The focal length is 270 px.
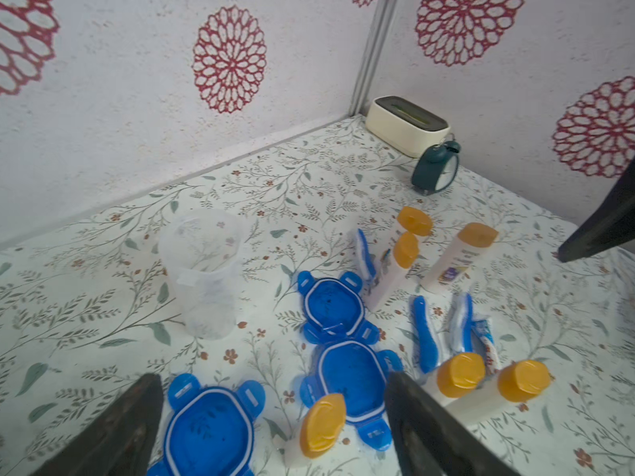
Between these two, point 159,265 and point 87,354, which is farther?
point 159,265

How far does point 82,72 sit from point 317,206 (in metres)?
0.396

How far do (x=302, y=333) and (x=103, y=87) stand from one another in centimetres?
42.1

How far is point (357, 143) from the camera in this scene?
713 millimetres

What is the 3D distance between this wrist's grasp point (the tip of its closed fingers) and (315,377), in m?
0.237

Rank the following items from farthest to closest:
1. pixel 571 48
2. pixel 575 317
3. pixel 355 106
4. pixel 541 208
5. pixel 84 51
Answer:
pixel 355 106 → pixel 541 208 → pixel 571 48 → pixel 575 317 → pixel 84 51

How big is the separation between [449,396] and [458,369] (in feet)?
0.072

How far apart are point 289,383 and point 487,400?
7.32 inches

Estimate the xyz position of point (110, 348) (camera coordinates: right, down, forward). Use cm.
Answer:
(-24.1, 12.0, 28.0)

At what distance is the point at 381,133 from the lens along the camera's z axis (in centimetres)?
75.6

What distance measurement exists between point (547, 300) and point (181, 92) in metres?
0.683

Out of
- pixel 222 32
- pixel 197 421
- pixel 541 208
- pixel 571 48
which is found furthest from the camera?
pixel 541 208

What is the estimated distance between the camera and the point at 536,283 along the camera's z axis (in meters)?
0.507

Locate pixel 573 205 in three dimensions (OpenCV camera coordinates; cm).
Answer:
(55.4, -6.7, 67.1)

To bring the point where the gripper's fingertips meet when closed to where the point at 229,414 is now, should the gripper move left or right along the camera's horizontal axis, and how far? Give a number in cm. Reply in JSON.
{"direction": "left", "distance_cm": 7.9}

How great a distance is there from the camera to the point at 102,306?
0.307m

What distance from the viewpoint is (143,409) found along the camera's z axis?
0.242ft

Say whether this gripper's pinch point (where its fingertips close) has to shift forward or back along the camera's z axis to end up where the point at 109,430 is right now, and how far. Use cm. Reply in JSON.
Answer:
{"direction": "back", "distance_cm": 3.4}

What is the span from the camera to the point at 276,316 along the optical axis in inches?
13.83

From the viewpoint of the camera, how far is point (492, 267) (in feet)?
1.683

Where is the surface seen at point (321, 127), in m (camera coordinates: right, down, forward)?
(0.005, -0.305, 0.793)

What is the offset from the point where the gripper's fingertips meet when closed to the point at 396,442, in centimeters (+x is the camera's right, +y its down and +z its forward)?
(3.9, 1.3, -0.2)

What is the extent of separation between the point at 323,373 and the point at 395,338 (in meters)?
0.116

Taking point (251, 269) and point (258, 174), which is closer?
point (251, 269)

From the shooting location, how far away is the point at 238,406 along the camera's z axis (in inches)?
10.61

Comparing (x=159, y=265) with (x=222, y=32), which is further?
(x=222, y=32)

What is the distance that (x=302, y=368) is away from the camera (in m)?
0.319
